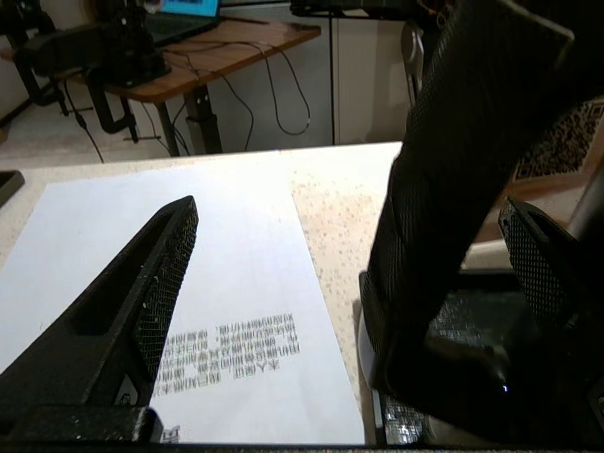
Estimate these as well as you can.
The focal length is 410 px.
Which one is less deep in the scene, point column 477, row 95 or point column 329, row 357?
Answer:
point column 477, row 95
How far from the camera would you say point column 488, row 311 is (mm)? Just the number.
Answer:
229
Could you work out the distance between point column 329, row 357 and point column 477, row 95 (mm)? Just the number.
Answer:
176
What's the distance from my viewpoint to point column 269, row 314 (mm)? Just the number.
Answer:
244
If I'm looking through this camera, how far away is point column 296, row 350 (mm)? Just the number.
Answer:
223
